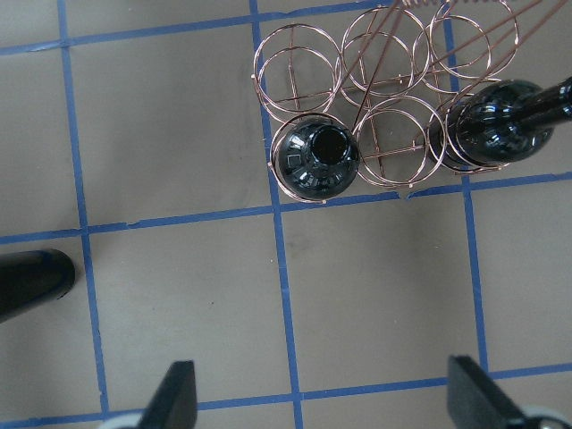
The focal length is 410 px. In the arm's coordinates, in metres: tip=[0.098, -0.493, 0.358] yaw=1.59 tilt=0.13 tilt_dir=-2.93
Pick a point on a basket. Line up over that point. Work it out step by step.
Basket: at (385, 88)
Going straight down, the gripper lands at: (306, 271)
Gap right in the image ≈ 0.101 m
Gap up in the image ≈ 0.226 m
Image right, in the arm's axes = (cos(yaw), sin(yaw)) = (cos(1.59), sin(1.59)) = (-0.019, 1.000)
Image up, in the arm's axes = (-sin(yaw), cos(yaw)) = (-1.000, -0.019)
Move = gap right × image right + gap up × image up = 0.101 × (-0.019, 1.000) + 0.226 × (-1.000, -0.019) = (-0.228, 0.097) m
Target = tip + move = (0.098, -0.493) + (-0.228, 0.097) = (-0.130, -0.396) m
Length of the move = √((-0.228)² + 0.097²) = 0.248 m
Already lined up (within 0.02 m)? 0.248 ≥ 0.02, so no
